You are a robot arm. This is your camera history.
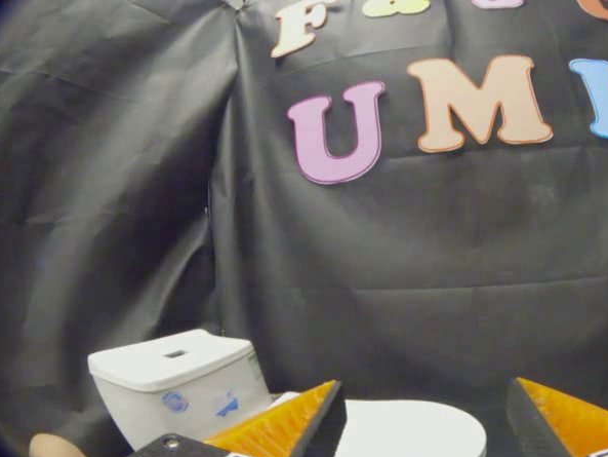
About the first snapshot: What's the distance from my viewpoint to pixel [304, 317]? 30.9 inches
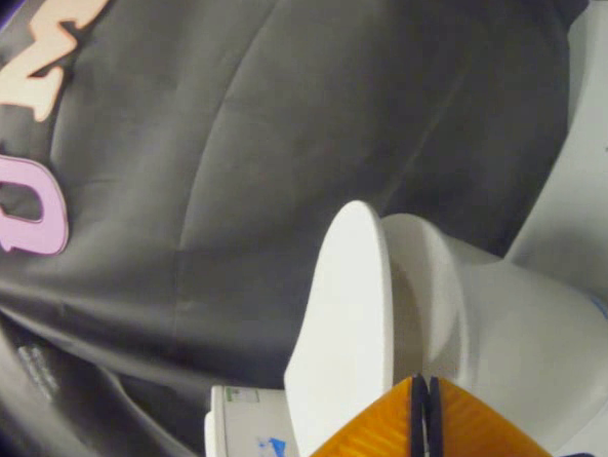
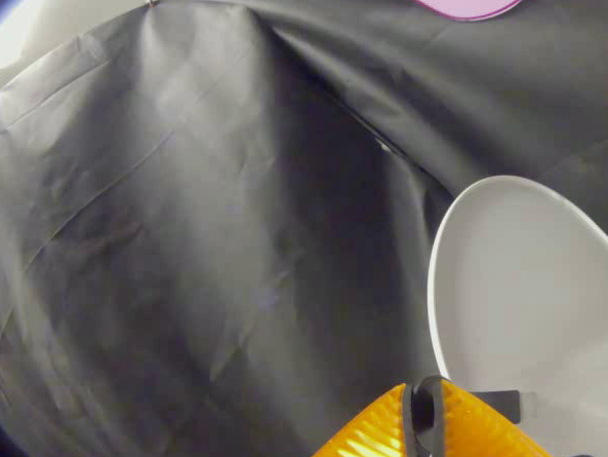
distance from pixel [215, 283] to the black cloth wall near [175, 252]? 3.6 inches
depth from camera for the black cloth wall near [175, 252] 19.1 inches
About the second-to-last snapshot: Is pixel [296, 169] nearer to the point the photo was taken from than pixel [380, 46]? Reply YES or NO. NO
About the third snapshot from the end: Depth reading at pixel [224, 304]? 32.7 inches
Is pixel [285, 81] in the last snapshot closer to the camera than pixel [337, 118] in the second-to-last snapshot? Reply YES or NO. NO
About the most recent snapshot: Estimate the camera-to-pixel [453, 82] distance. 16.2 inches
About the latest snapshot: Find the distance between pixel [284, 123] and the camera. 20.5 inches
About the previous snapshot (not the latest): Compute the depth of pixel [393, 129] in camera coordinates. 17.5 inches
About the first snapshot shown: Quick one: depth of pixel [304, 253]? 31.4 inches
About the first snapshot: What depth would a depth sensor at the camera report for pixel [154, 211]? 30.8 inches
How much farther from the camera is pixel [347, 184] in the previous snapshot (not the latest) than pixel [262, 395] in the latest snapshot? 3.3 inches
